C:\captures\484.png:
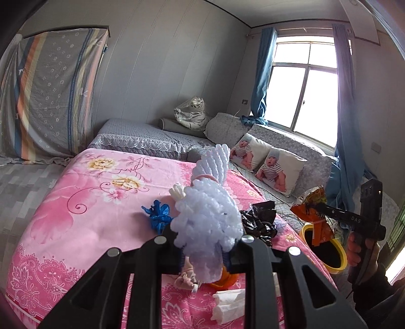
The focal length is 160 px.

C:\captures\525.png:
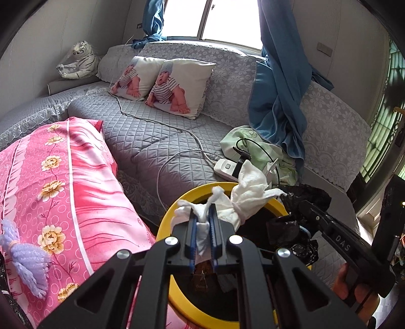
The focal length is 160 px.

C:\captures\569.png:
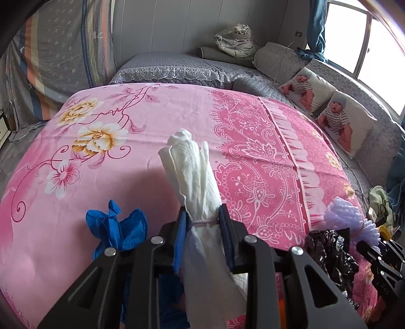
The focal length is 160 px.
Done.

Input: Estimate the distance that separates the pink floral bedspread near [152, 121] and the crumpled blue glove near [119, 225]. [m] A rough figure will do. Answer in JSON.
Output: {"estimate_m": 0.2}
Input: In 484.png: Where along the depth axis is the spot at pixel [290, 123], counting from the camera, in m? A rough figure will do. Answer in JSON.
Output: {"estimate_m": 1.8}
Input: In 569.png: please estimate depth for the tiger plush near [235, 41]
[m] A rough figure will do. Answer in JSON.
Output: {"estimate_m": 1.3}
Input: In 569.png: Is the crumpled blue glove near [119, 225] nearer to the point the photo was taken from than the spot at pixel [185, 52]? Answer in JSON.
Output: {"estimate": true}
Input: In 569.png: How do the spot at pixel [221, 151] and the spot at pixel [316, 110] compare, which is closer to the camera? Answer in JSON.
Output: {"estimate": "spot at pixel [221, 151]"}
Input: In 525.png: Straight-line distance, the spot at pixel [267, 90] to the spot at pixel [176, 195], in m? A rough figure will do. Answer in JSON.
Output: {"estimate_m": 0.6}
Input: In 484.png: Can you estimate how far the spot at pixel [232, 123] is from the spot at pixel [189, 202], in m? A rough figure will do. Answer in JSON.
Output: {"estimate_m": 2.2}
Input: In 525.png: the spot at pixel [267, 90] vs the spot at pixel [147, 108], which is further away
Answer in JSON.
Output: {"estimate": "spot at pixel [147, 108]"}
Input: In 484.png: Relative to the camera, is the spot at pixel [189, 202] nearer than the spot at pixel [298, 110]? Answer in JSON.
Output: {"estimate": true}
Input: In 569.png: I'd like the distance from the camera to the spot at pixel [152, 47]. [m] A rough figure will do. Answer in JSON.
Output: {"estimate_m": 1.4}
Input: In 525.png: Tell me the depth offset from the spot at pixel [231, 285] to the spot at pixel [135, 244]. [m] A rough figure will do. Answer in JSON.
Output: {"estimate_m": -0.1}
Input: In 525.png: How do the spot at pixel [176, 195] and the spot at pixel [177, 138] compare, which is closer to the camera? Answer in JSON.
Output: {"estimate": "spot at pixel [176, 195]"}
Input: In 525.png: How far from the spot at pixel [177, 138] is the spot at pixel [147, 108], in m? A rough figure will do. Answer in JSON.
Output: {"estimate_m": 0.4}
